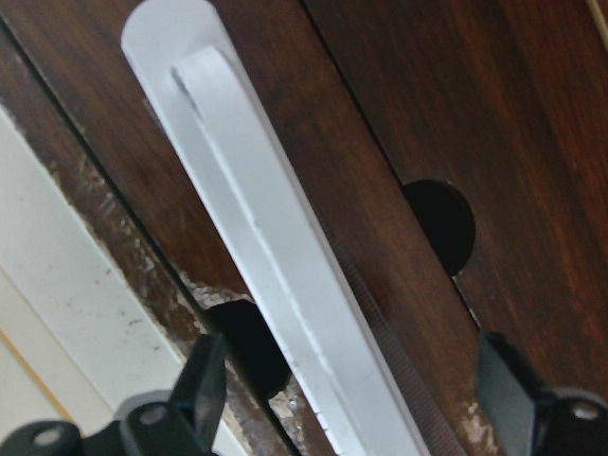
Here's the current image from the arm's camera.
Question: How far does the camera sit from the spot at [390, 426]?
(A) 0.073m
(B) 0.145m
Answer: B

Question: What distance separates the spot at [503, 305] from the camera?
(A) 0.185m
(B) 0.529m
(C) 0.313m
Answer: A

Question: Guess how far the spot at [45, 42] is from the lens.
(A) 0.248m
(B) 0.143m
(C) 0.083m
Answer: B

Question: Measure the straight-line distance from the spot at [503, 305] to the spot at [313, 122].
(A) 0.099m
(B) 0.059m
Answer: A

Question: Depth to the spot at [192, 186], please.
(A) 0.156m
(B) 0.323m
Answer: A

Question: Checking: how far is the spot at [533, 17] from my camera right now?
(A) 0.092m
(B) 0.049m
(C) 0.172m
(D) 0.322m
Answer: C

